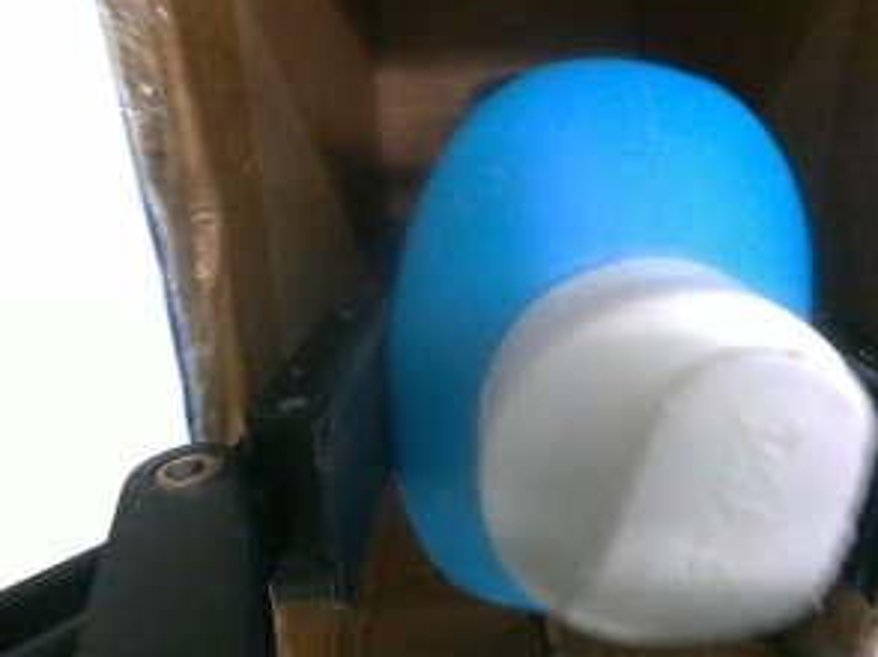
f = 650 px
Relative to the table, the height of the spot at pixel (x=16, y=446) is 0 mm.
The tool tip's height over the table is 140 mm.
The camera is 244 mm above the table.
